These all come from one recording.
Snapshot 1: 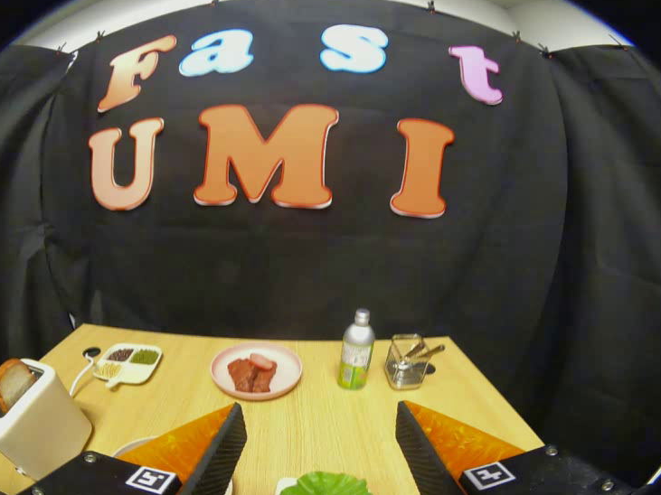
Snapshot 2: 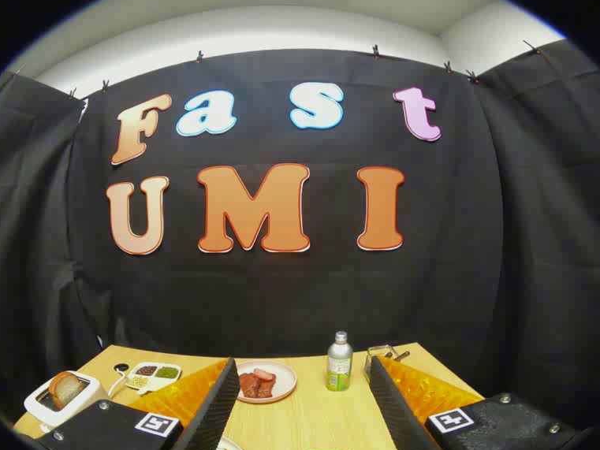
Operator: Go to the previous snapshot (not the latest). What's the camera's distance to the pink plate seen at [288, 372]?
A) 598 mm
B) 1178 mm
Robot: A)
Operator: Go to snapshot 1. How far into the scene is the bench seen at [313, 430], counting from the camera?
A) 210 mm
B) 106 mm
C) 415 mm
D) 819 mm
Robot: C)
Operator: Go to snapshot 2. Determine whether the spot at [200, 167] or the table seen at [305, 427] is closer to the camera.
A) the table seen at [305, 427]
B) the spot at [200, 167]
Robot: A)
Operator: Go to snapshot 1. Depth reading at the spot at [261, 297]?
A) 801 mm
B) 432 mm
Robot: A)
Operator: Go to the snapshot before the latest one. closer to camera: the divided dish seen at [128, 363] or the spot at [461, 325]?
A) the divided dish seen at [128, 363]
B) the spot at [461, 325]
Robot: A)
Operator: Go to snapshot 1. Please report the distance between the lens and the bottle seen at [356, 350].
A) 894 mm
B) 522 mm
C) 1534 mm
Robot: B)
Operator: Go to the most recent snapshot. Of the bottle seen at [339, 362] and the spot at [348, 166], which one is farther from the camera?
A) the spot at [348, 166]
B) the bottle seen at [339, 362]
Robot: A)
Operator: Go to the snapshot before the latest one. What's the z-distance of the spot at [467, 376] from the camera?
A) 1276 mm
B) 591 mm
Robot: B)
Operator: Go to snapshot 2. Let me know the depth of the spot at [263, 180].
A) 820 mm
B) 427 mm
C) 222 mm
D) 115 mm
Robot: A)
